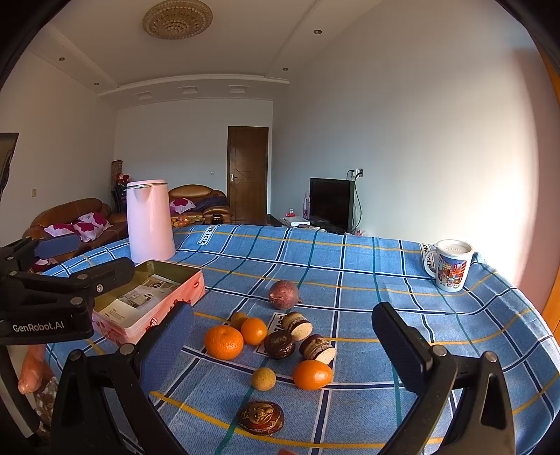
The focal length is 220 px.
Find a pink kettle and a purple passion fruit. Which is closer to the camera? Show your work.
Pink kettle: pixel (151, 221), depth ≈ 47.2 cm
Purple passion fruit: pixel (284, 295), depth ≈ 32.0 cm
Depths: 32.0 < 47.2
Closer to the camera: purple passion fruit
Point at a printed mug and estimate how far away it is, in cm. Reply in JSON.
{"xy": [452, 266], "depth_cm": 34.5}
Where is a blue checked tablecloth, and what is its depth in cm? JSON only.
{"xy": [350, 280], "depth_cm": 43.4}
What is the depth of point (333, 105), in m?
1.977
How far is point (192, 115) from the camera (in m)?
3.629
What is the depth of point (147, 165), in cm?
357.7
